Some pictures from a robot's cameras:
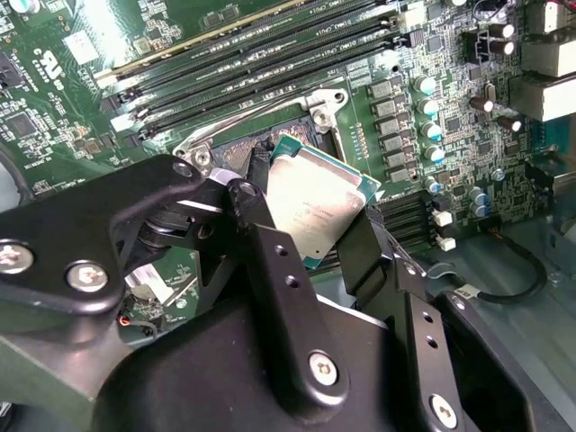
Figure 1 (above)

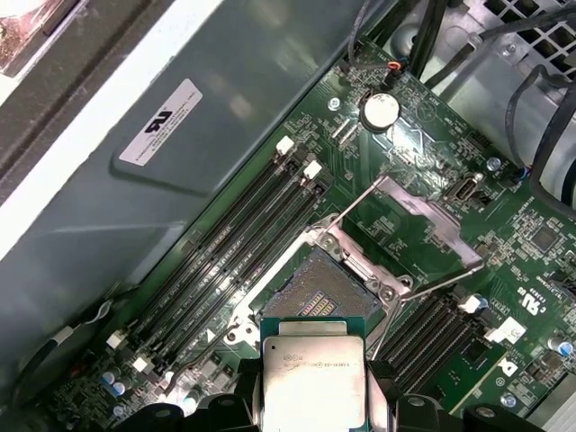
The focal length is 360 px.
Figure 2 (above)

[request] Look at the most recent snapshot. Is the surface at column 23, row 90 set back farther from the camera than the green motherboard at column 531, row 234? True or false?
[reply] false
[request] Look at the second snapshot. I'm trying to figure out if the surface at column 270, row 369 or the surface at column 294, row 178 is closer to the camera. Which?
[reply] the surface at column 270, row 369
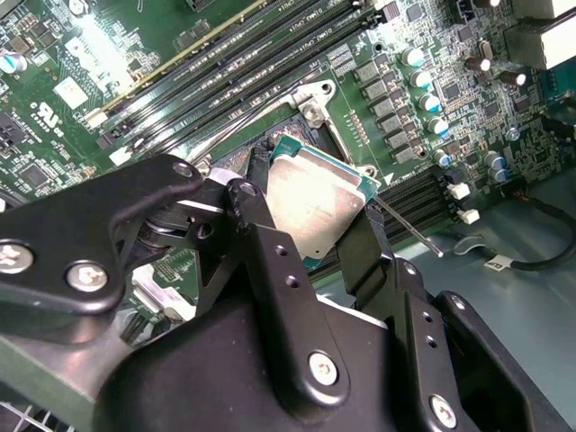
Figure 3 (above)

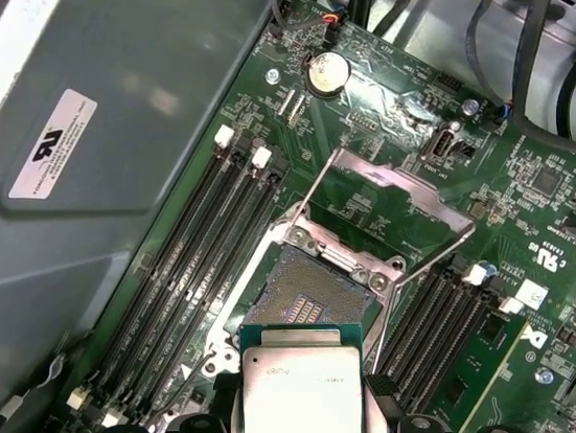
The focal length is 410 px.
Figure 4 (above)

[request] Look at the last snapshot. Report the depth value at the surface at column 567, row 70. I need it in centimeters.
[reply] 22.2 centimetres
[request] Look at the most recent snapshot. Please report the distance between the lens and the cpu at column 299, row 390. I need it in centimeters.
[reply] 13.7 centimetres
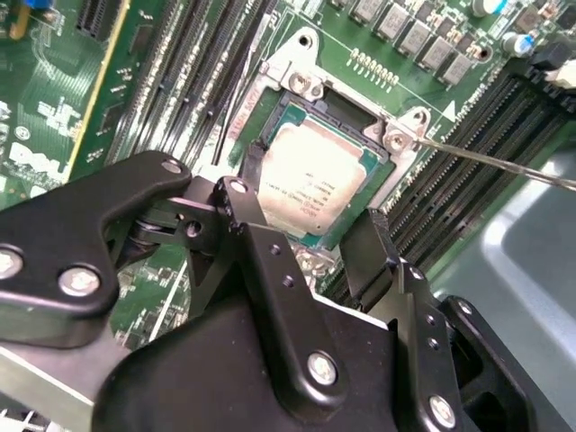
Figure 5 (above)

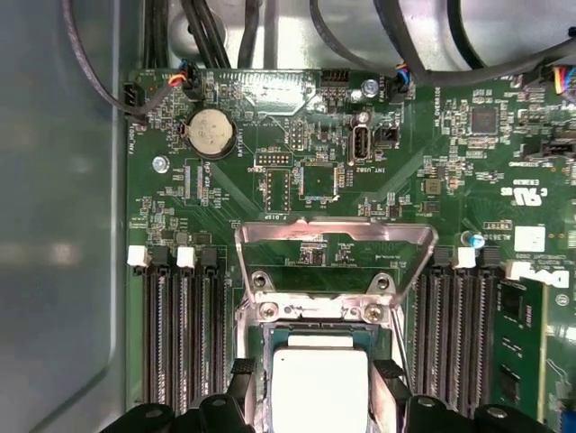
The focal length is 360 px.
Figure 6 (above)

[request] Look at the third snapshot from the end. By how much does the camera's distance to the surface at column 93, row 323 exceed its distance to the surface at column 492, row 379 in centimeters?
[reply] 3.4 centimetres
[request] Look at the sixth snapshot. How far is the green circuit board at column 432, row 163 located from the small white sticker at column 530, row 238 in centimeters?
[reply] 5.6 centimetres
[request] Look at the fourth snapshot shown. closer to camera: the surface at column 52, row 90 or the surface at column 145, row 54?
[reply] the surface at column 52, row 90
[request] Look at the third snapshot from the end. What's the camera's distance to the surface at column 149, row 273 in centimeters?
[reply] 20.8 centimetres
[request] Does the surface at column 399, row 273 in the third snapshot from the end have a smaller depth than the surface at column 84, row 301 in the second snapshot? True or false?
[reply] false
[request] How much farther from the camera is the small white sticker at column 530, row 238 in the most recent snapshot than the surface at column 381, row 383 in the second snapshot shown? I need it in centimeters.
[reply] 3.7 centimetres
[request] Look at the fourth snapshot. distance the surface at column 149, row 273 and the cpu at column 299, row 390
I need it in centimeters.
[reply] 10.7 centimetres
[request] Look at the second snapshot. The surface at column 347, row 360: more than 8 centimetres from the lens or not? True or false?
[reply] true
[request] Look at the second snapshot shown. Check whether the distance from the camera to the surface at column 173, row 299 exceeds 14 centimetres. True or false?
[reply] true
